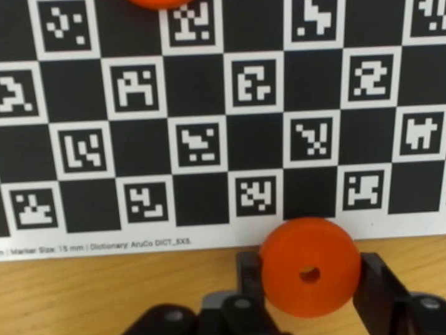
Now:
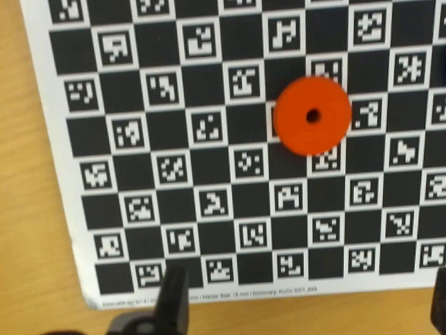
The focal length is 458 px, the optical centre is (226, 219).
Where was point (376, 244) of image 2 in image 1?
[278, 171]
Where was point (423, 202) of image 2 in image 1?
[345, 103]
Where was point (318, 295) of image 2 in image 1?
[194, 250]
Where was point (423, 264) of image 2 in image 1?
[348, 204]
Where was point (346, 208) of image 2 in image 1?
[229, 110]
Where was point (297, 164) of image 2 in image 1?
[144, 32]
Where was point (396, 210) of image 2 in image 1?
[306, 117]
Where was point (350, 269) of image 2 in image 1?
[240, 210]
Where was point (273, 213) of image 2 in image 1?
[112, 115]
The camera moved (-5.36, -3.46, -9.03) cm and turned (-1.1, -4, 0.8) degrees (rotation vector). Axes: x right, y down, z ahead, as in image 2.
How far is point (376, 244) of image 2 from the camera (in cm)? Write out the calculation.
Same point in image 1: (278, 171)
Lens distortion: small
With the camera's turn undone = (278, 171) rotated by (1.1, 4, -0.8) degrees = (310, 161)
Parallax in y = 161 − 244 = -83 px
Pixels from centre = 161 − 219 = -58 px
Depth = (focal length × move down − pixels from centre × move ahead) / parallax = (458 × (-3.46) − (-58) × (-9.03)) / (-83) = (-1584.68 − 523.74) / (-83) = -2108.42 / (-83) = 25.4 cm
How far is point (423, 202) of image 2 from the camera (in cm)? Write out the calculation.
Same point in image 1: (345, 103)
Lens distortion: small
With the camera's turn undone = (345, 103) rotated by (1.1, 4, -0.8) degrees = (379, 89)
Parallax in y = 89 − 202 = -113 px
Pixels from centre = 89 − 219 = -130 px
Depth = (focal length × move down − pixels from centre × move ahead) / parallax = (458 × (-3.46) − (-130) × (-9.03)) / (-113) = (-1584.68 − 1173.9) / (-113) = -2758.58 / (-113) = 24.4 cm
